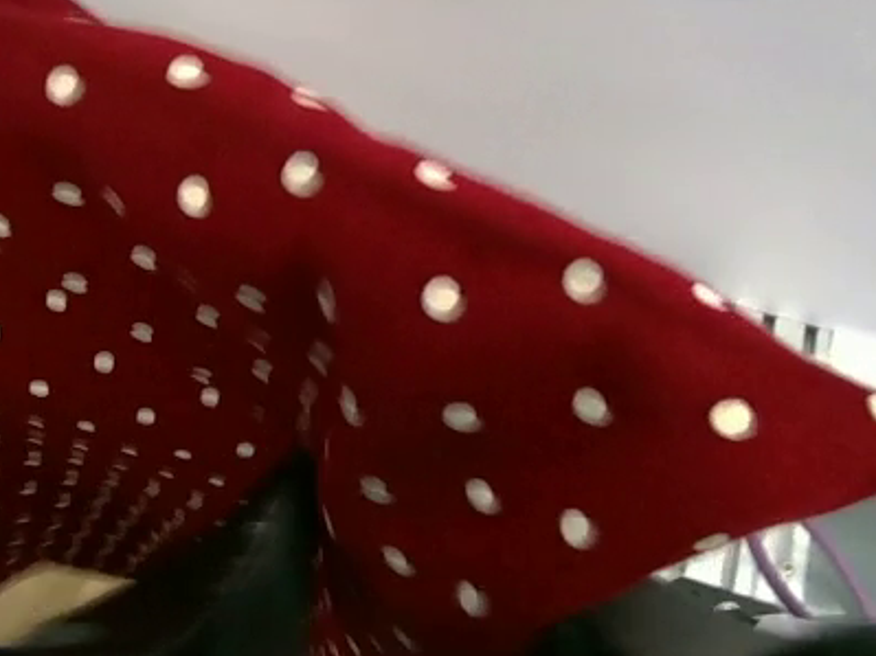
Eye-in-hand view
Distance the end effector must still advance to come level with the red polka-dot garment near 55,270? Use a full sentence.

Depth-wise, along the approach, the red polka-dot garment near 55,270 lies in front of the fingers by 0.011 m.

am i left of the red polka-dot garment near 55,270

No

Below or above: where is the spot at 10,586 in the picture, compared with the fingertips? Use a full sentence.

In the picture, the spot at 10,586 is below the fingertips.

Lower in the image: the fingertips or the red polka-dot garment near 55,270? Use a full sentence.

The fingertips are lower in the image.

